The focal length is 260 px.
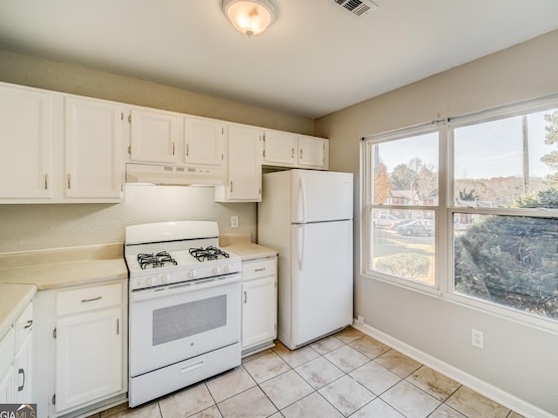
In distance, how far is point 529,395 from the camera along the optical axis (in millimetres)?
1672

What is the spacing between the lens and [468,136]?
6.82 ft

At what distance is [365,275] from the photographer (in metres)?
2.87

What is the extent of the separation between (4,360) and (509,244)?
3036mm

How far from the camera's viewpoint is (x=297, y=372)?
2.22 metres

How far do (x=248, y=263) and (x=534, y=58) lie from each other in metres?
2.62

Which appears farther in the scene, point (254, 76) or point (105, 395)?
point (254, 76)

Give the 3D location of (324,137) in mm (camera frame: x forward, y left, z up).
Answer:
(3439, -608, 947)

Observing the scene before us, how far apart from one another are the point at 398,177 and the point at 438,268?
0.96m

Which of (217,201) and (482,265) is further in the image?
(217,201)

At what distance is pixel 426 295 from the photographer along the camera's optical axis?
2.29 meters

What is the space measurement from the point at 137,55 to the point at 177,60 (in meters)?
0.28

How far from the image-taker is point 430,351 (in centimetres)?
225

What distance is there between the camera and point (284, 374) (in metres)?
2.20

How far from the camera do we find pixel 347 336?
2792 millimetres

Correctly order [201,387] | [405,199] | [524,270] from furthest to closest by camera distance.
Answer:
[405,199] > [201,387] > [524,270]

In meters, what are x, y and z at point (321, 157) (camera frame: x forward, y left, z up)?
(3.28, -0.54, 0.65)

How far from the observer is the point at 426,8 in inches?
57.5

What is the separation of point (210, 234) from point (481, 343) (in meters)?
2.53

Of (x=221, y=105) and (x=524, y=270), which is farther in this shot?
(x=221, y=105)

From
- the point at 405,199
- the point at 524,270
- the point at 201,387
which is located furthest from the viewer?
the point at 405,199

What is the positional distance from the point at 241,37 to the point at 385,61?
112 cm

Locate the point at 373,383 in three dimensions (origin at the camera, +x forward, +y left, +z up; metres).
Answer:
(2.06, -0.76, -1.40)
